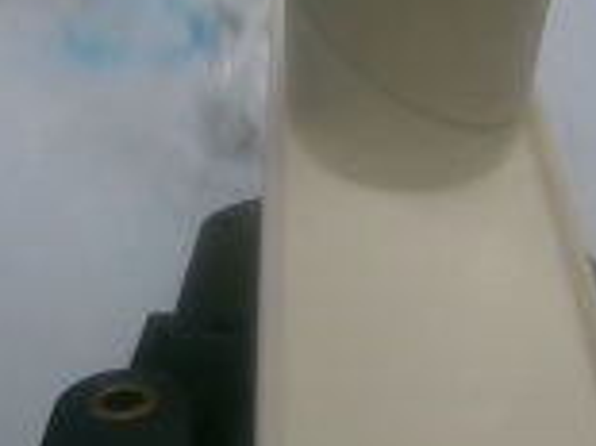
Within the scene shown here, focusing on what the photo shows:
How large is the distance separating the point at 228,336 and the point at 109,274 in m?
0.15

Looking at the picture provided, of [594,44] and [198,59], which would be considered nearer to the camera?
[198,59]

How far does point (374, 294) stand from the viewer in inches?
3.25

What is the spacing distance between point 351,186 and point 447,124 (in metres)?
0.01

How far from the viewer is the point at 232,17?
309mm

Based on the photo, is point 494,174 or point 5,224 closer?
point 494,174

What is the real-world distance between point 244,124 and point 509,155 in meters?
0.18

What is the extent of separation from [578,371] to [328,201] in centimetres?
3.1

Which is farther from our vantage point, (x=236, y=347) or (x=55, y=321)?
(x=55, y=321)

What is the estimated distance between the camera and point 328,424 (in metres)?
0.07

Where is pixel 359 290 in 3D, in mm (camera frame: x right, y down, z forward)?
(6, 7, 83)

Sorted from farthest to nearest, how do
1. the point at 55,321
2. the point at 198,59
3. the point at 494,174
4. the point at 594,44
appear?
the point at 594,44
the point at 198,59
the point at 55,321
the point at 494,174

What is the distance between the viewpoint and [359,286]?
0.08 metres

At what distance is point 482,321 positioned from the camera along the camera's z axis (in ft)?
0.26

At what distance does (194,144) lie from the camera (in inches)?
10.50

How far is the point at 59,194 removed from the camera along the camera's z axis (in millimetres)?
249

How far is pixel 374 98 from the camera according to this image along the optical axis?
9.4 centimetres

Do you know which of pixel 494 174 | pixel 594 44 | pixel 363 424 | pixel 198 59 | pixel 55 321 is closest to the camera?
pixel 363 424

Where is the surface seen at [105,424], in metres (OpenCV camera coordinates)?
(-0.016, 0.017, 0.070)

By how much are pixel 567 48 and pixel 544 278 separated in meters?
0.26

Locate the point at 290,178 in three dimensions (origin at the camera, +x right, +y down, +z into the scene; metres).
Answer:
(-0.001, -0.005, 0.093)

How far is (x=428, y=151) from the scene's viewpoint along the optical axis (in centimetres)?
9.4

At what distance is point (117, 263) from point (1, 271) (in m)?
0.03
